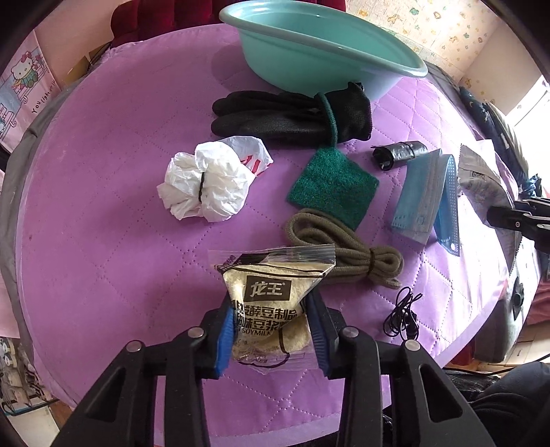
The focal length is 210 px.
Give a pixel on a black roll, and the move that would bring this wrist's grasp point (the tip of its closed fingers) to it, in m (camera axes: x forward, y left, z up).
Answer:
(400, 155), offset (0.044, -0.133, 0.120)

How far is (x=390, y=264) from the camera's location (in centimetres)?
13.4

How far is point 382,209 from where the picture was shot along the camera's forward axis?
7.13 inches

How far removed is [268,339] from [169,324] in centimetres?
8.2

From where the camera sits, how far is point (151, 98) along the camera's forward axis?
0.618 feet

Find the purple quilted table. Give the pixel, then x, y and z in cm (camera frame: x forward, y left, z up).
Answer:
(103, 241), at (14.1, 14.5, -0.3)

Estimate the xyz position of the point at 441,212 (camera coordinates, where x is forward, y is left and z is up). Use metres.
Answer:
(0.137, -0.146, 0.022)

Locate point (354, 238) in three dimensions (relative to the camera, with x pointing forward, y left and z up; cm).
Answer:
(15.1, -6.3, 0.0)

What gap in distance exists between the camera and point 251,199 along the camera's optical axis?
0.554 feet

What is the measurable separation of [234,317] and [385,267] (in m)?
0.108

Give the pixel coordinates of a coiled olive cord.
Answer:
(347, 254)

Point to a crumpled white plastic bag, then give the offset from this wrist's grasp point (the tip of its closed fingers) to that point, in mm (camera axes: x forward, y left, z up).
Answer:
[210, 182], offset (-4, 38, 70)

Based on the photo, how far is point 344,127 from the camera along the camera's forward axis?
0.536ft

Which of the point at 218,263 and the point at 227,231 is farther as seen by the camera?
the point at 227,231

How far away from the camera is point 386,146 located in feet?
0.577

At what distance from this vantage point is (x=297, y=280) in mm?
110

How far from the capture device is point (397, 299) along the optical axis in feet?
0.520

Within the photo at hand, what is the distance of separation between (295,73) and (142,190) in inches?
7.33

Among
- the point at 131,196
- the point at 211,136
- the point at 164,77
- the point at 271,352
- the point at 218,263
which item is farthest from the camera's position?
the point at 164,77

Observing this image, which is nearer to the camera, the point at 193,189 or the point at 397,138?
the point at 193,189

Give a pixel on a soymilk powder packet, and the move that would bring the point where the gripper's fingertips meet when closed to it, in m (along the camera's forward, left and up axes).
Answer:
(268,303), offset (-0.028, 0.001, 0.002)

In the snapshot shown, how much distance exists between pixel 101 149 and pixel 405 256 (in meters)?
0.334
